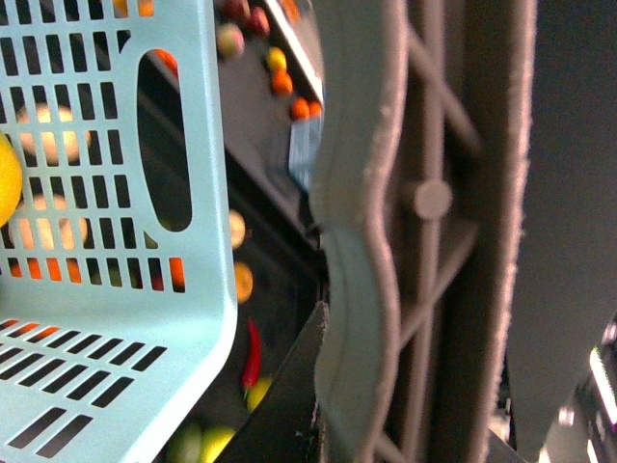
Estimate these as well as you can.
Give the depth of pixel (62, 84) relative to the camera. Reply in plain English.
Estimated at 230 mm.

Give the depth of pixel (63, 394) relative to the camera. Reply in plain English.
Estimated at 199 mm.

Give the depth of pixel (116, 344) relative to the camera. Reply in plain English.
Estimated at 237 mm.

